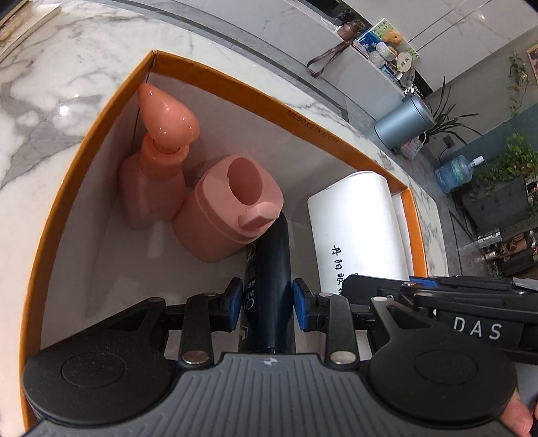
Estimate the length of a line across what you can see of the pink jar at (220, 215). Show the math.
Actual size: about 7.5 cm
Edges: (187, 249), (266, 170)
Size in the image = sqrt((266 - 187)^2 + (249 - 170)^2) = 112 px
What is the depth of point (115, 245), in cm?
14.0
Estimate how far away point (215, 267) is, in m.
0.175
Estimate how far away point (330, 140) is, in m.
0.148
